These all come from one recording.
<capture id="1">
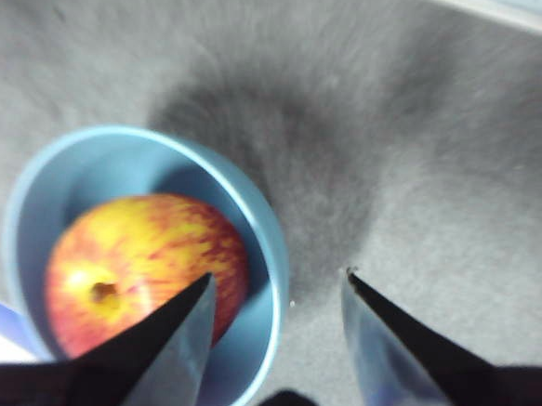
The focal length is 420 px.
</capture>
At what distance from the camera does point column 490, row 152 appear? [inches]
6.4
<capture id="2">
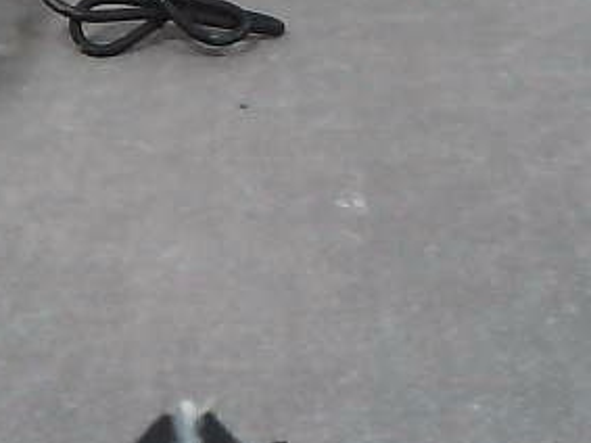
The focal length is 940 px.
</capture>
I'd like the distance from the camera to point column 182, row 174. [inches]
17.0
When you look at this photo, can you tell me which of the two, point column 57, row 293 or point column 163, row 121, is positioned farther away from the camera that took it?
point column 163, row 121
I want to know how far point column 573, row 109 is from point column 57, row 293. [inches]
11.9
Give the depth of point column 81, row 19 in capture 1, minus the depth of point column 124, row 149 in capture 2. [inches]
-9.2
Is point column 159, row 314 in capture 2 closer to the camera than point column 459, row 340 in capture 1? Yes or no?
no
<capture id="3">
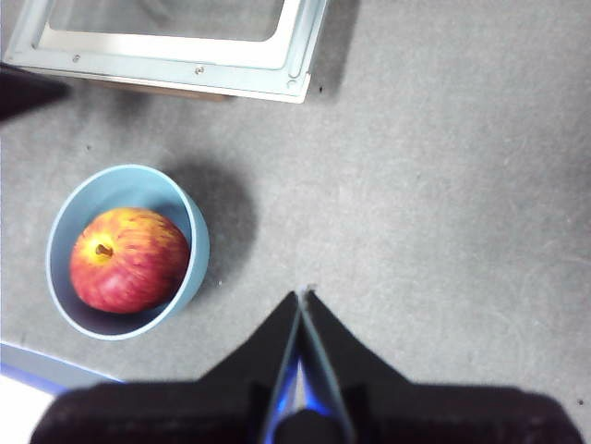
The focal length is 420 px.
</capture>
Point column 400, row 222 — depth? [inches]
11.7
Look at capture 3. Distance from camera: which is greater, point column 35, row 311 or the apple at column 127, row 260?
point column 35, row 311
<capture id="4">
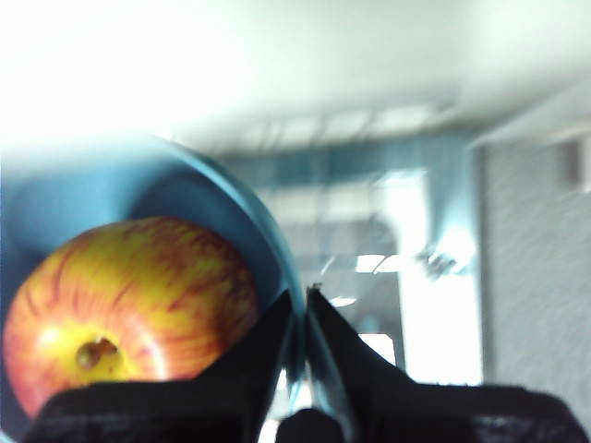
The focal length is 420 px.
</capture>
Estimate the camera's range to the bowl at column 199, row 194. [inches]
5.2
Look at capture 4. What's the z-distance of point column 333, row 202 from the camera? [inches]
10.1
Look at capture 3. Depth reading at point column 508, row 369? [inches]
10.3
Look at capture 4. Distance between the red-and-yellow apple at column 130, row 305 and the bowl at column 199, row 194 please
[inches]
1.6
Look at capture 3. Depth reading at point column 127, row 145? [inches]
14.9
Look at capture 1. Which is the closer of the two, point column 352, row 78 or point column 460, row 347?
point column 460, row 347
